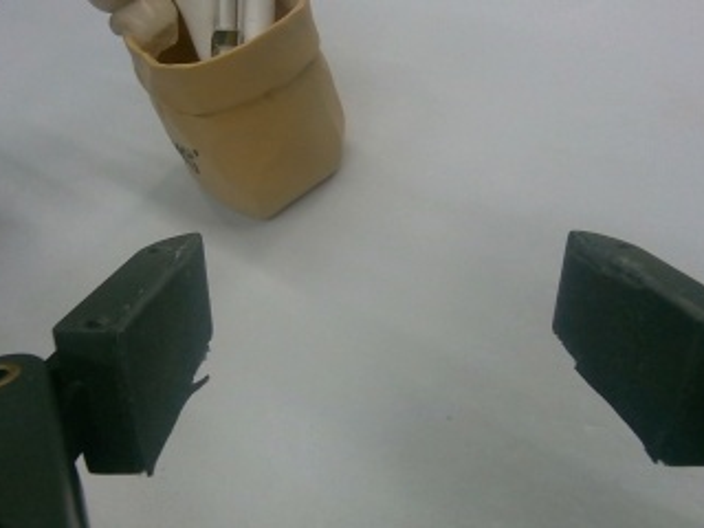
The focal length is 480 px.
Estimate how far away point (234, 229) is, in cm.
21.1
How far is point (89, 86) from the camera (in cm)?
30.9
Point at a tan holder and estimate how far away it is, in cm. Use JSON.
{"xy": [247, 104], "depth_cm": 16.6}
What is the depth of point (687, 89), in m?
0.211
